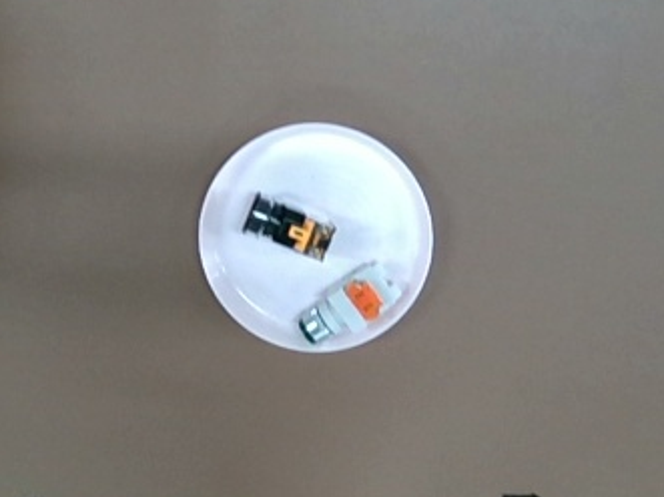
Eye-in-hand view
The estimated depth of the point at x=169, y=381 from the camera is 66.7 cm.
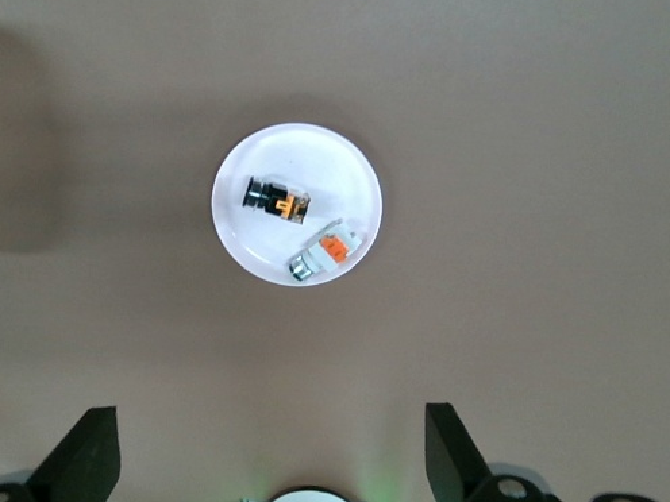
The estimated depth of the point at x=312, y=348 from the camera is 65.2 cm.
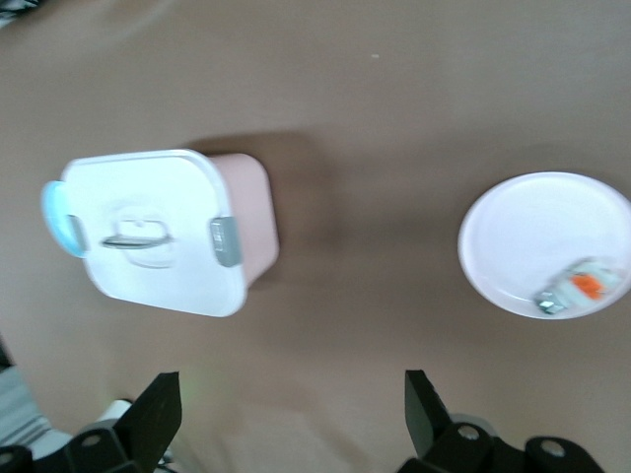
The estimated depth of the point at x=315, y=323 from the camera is 66.6 cm.
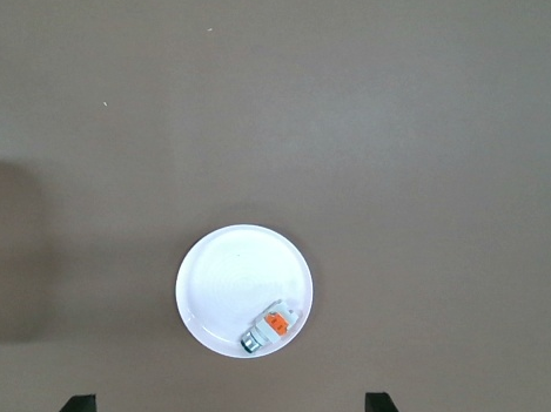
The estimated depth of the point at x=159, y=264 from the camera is 61.7 cm.
